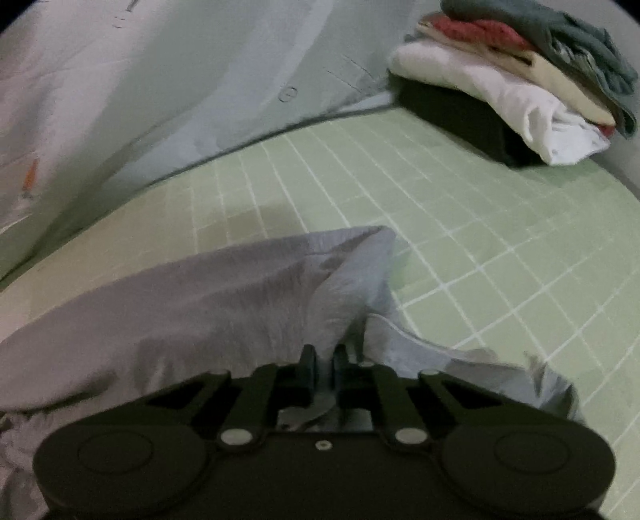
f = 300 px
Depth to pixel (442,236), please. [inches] Its depth is about 9.4 inches.
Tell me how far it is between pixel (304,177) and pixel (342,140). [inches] About 3.8 inches.
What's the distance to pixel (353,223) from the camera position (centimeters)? It's about 26.4 centimeters away.
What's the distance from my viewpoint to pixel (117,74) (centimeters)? Roughly 22.9 centimeters from the viewpoint.
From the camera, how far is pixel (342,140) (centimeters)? The camera is 37.0 centimeters from pixel (342,140).
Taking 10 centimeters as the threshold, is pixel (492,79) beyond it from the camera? yes
